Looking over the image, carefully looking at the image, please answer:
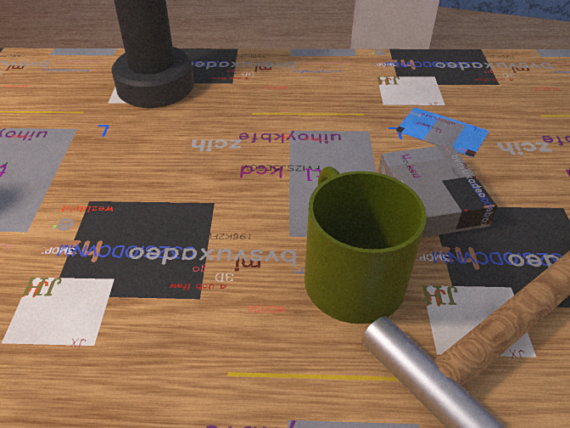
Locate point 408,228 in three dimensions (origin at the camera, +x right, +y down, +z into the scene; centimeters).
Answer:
(9.4, 1.1, 40.7)

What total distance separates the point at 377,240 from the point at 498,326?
116 millimetres

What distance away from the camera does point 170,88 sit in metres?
0.599

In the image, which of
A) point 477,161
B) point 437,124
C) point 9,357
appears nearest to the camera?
point 9,357

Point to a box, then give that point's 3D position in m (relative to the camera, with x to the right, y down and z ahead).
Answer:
(442,188), at (0.140, -0.023, 0.477)

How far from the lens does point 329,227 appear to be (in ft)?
1.433

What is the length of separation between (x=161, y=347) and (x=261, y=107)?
12.73 inches

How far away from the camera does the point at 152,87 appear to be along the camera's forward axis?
1.932 feet

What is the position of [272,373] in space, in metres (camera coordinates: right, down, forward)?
(-0.009, 0.113, 0.376)

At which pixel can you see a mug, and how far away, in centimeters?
(362, 224), 44.2 centimeters

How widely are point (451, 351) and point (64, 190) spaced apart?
379 mm

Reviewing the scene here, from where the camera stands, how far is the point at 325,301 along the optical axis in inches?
15.86

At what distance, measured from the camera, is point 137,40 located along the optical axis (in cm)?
56.9

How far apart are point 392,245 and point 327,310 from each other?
7.9 cm

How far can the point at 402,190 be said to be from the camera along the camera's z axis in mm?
397

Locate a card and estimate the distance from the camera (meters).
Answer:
[443, 131], 0.582 meters

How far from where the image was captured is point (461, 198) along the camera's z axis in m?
0.468

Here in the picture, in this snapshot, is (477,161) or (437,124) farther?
(437,124)

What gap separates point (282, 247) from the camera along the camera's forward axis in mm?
461
